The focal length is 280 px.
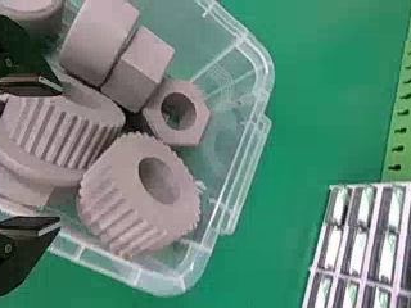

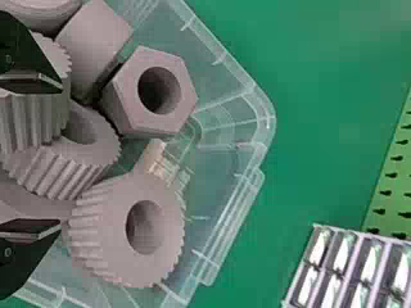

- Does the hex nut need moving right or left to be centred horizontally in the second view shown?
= right
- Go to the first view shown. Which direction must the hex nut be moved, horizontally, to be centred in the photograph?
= right
